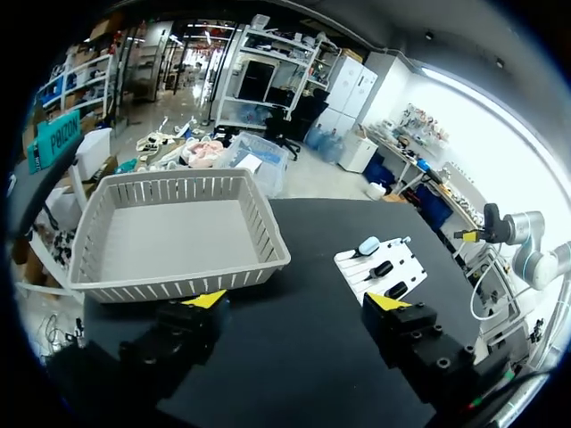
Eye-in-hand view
From where the camera sits, does the slatted grey basket near (179, 235) lie nearer than the case near (368, 245)? Yes or no?
Answer:
Yes
From where the camera sits, does pixel (293, 121) lie nearer than pixel (341, 127)? Yes or no?
Answer:
Yes
Calculate the distance from the slatted grey basket near (179, 235) to the case near (368, 245). (Unit: m) Number only.
Answer:
0.38
So how far is pixel (373, 154) from pixel (293, 121) (m)? Number only.
Answer:
1.46
Give me the range from the camera to pixel (202, 119). (Unit: m) Number only.
Answer:
2.69
How far apart are pixel (202, 119) and pixel (334, 159) in real space, point to point (m)? Number only.
Answer:
2.47
